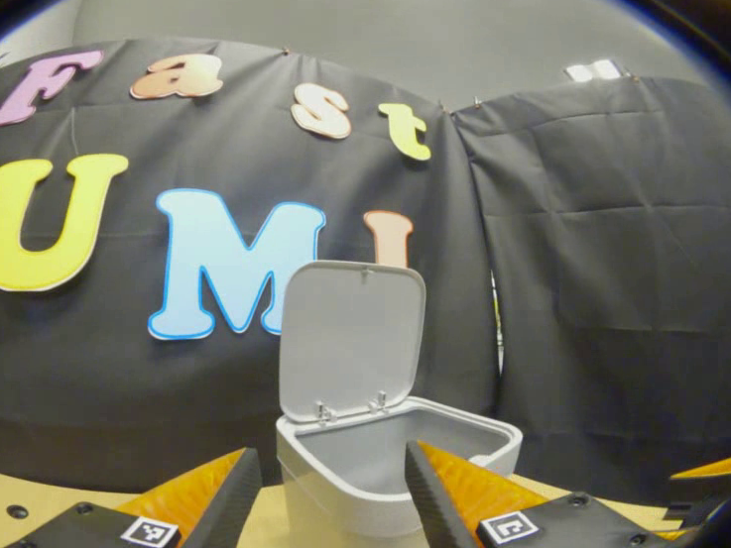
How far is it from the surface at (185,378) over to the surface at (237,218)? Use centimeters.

Roughly 38.0 centimeters.

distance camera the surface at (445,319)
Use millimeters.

Roughly 864 millimeters.

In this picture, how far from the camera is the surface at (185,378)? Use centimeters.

Roughly 47.2 centimeters.

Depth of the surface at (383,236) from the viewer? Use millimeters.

Roughly 834 millimeters.

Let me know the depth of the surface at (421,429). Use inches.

Roughly 15.0 inches.

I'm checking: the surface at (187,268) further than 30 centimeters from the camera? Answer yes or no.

Yes.

